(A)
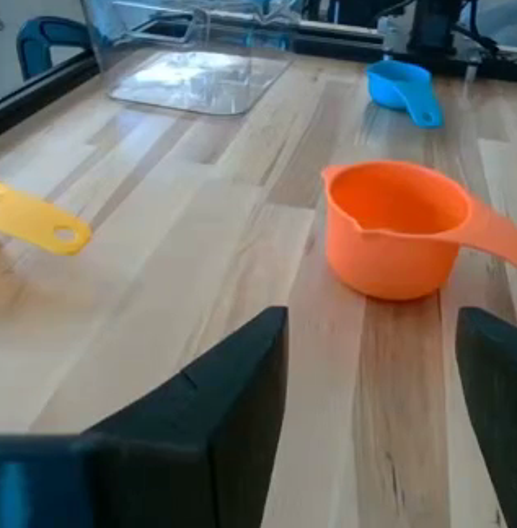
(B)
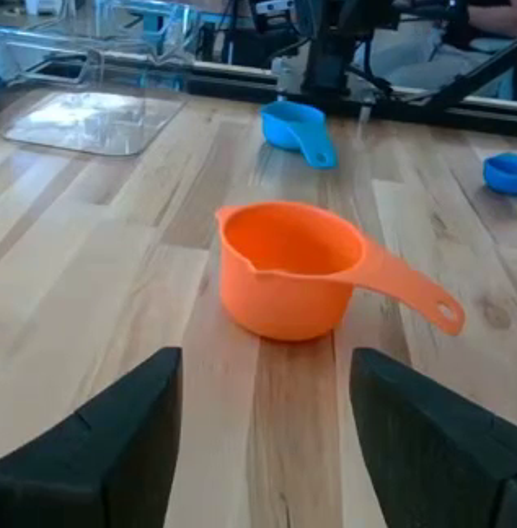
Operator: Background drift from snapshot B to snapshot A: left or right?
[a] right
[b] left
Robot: a
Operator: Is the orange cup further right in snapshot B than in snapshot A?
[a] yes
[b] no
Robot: b
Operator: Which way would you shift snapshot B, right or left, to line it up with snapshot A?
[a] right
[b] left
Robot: a
